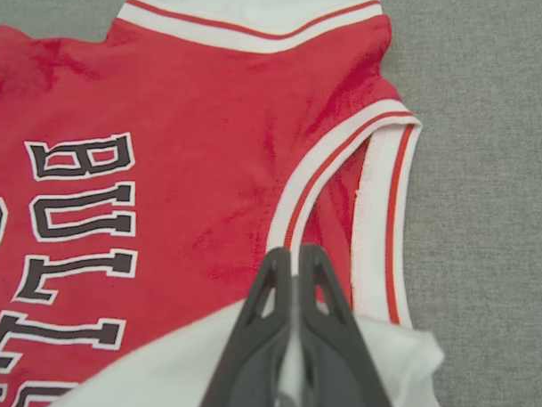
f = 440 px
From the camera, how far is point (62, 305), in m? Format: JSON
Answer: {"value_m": 0.195}
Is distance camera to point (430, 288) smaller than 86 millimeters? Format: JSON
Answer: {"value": false}
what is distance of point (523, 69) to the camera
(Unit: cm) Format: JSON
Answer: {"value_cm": 23.5}
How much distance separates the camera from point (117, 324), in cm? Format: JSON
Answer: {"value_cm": 18.7}
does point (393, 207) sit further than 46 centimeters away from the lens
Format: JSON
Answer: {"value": false}
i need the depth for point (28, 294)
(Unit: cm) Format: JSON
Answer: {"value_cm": 20.0}
